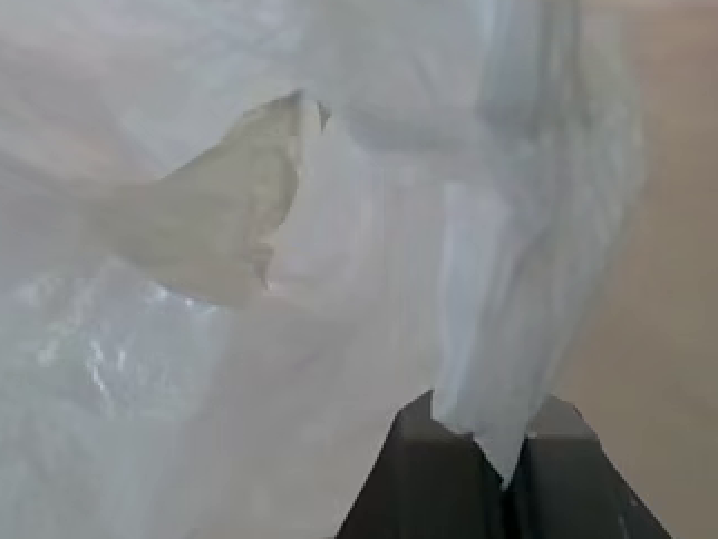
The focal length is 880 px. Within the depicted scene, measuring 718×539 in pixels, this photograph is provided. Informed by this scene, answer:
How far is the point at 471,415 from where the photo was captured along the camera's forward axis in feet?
0.24

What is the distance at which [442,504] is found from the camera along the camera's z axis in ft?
0.22

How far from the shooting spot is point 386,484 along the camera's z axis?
0.07 metres

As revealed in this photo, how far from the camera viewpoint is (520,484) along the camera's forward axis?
0.07 metres
